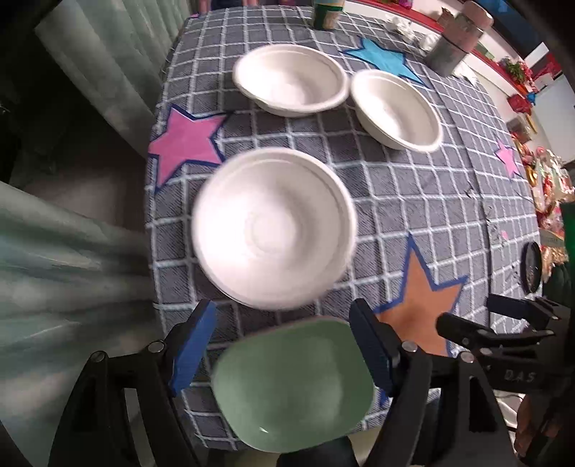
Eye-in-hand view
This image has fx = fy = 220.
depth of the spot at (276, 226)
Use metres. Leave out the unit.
0.194

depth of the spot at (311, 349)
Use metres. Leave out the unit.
0.179

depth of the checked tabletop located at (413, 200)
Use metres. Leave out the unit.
0.204

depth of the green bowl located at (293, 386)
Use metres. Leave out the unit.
0.175

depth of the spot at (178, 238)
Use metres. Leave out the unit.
0.187

